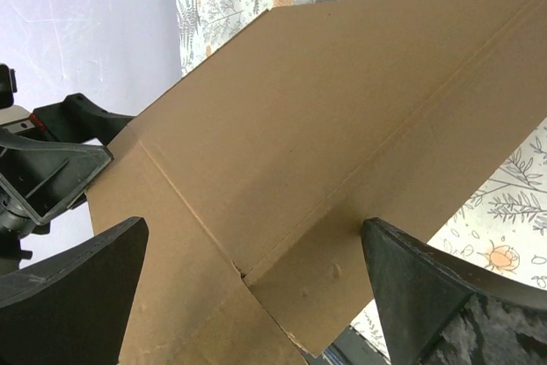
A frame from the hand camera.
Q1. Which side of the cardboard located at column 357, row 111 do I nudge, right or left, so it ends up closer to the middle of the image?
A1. Right

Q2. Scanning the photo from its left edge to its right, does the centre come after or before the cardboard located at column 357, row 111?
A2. Before

